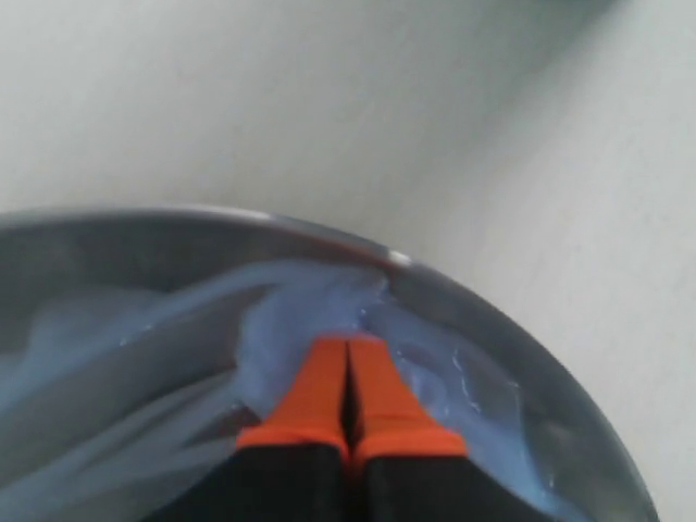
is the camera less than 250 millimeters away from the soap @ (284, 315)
yes
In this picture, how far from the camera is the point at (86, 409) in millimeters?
112
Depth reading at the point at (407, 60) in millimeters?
134
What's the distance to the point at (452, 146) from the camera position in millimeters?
138
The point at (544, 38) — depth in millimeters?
144
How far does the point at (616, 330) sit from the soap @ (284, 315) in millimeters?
96
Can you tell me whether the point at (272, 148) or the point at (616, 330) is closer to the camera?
point at (272, 148)
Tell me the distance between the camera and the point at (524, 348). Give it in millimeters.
140
